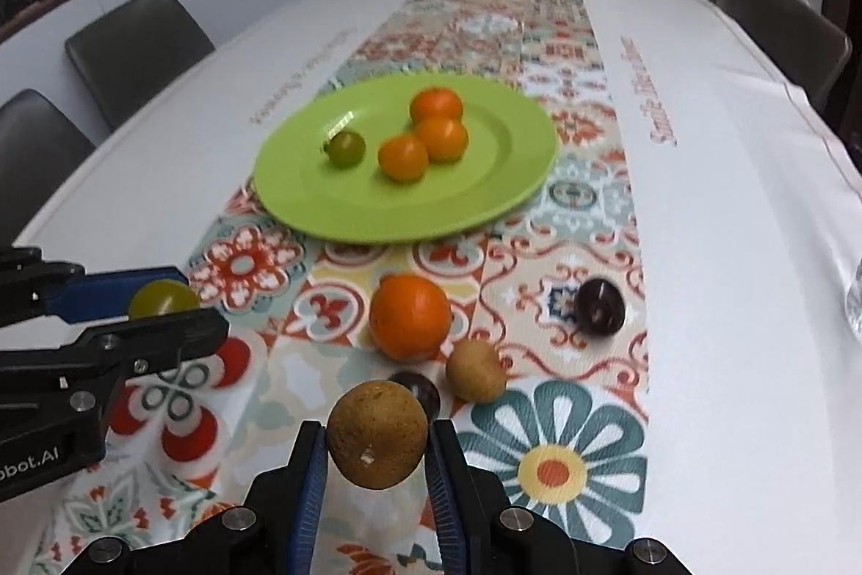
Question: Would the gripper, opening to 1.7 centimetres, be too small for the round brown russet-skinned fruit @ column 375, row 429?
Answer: yes

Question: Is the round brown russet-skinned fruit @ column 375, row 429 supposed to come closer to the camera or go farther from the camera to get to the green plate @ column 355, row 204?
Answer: farther

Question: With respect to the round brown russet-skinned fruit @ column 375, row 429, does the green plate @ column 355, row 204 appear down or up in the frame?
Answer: up

